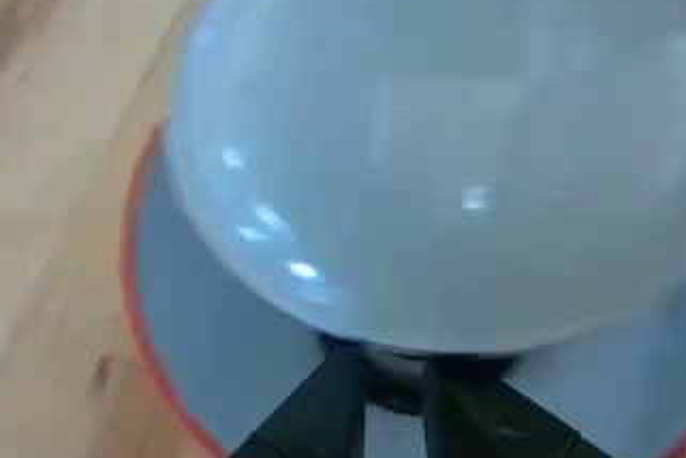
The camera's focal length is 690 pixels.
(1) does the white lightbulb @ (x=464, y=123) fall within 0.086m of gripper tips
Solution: yes
